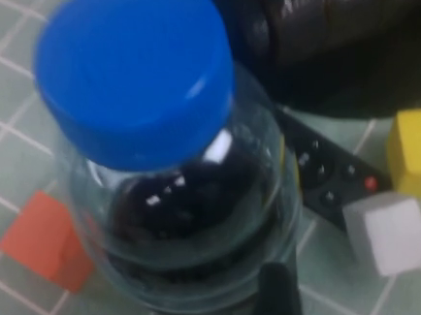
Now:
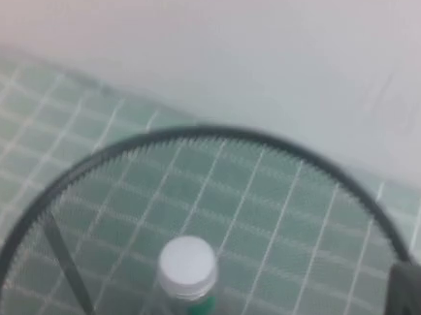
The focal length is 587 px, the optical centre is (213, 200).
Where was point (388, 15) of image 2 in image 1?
out of view
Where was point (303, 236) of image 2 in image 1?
out of view
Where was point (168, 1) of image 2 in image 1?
out of view
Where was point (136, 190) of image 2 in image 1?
out of view
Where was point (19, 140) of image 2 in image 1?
out of view
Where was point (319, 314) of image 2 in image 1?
out of view
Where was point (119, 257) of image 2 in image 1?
out of view
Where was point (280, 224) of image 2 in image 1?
out of view
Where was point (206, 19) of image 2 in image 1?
out of view
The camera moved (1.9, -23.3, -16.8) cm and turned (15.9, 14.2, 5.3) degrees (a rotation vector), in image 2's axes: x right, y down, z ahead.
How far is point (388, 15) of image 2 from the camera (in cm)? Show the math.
Match in image 1: out of view, so can't triangulate
Depth by eye: about 53.1 cm
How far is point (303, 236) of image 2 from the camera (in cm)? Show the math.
Match in image 1: out of view, so can't triangulate
Depth by eye: about 75.2 cm
